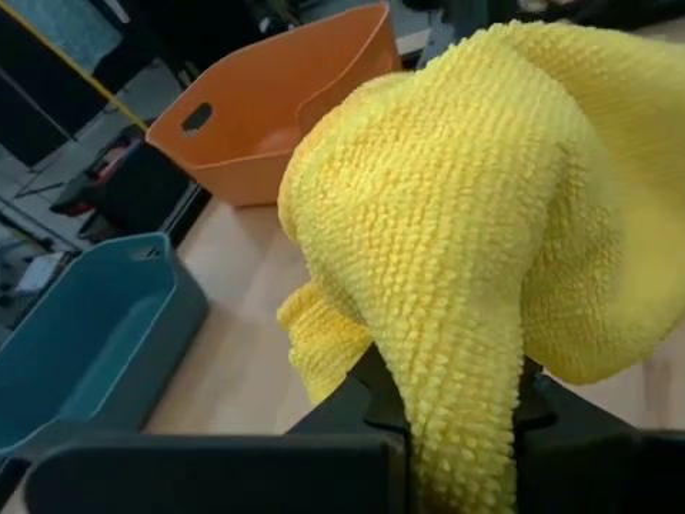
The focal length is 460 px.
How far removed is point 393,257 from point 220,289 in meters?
0.432

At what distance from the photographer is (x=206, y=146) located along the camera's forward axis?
58.3cm

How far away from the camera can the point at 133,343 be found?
484 mm

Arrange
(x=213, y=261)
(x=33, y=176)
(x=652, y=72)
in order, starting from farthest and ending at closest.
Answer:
1. (x=33, y=176)
2. (x=213, y=261)
3. (x=652, y=72)

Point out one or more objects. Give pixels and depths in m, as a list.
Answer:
- yellow towel (457, 386): 0.062 m

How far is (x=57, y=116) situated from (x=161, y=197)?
201.3cm

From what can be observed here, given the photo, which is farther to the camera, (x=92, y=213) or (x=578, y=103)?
(x=92, y=213)

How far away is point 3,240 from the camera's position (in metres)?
3.068

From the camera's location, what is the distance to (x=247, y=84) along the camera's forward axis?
2.009ft

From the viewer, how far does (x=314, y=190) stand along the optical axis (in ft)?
0.269

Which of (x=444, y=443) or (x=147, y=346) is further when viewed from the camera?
(x=147, y=346)

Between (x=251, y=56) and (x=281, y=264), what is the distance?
0.964 feet

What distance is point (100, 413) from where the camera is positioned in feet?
1.173

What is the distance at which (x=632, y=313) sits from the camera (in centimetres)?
8.6

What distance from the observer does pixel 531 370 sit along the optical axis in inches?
2.85

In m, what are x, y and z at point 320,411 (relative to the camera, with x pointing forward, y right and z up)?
(0.064, -0.003, -0.021)

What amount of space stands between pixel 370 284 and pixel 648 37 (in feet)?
1.665

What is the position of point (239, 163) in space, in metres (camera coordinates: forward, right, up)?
(0.482, -0.104, 0.095)
